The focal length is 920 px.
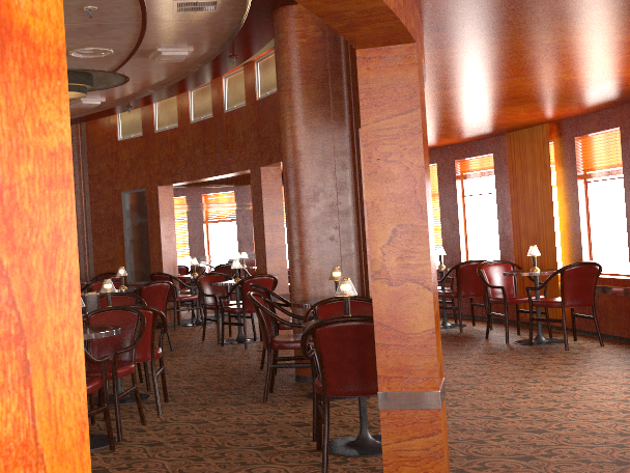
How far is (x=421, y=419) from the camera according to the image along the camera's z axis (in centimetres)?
408

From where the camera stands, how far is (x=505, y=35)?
5072 mm

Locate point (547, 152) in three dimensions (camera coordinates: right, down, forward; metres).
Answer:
(2.49, -0.90, 10.11)

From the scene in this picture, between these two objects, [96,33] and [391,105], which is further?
[96,33]

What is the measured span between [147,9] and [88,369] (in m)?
3.28

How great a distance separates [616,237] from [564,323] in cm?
114

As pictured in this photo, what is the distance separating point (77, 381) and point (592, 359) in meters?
7.27

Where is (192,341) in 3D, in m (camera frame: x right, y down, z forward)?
(-1.50, 1.28, 11.16)

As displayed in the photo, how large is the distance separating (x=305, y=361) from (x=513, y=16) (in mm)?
3935

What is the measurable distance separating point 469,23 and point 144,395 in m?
4.20

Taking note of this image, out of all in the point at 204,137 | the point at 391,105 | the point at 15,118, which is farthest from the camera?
the point at 204,137

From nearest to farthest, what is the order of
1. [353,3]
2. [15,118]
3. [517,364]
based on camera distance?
1. [15,118]
2. [353,3]
3. [517,364]

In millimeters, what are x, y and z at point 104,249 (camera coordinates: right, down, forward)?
(-3351, 207, 14403)

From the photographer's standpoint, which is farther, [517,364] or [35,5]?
[517,364]

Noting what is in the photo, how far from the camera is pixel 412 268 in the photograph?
13.4 feet

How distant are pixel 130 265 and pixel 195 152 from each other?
254 centimetres

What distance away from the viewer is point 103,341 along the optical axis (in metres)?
6.34

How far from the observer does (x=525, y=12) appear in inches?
179

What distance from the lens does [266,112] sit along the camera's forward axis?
10608 millimetres

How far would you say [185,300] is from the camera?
12833 mm

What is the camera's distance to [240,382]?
7.89 m

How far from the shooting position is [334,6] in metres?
3.28

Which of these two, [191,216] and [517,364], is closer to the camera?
[517,364]
